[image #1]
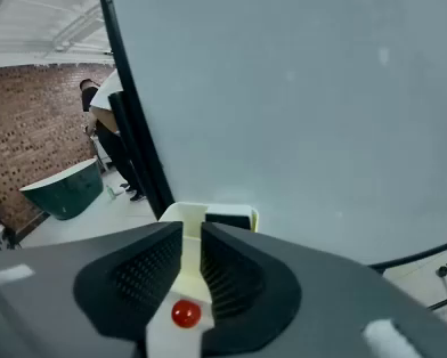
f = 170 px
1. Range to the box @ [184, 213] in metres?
0.236 meters.
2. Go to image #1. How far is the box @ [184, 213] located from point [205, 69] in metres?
0.184 meters.
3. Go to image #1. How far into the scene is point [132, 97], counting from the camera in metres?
0.161 meters.
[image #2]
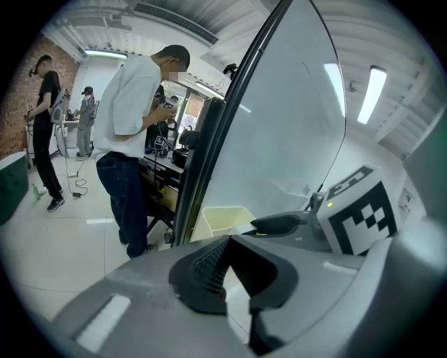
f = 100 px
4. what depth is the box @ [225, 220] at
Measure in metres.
0.247 meters.
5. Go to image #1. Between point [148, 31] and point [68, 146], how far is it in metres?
4.012 meters.
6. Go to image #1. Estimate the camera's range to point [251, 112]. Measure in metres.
0.149 meters.
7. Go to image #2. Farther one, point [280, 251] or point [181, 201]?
Point [181, 201].
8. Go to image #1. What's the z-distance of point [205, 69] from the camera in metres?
0.133 meters.
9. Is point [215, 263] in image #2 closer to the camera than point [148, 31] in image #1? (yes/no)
Yes.
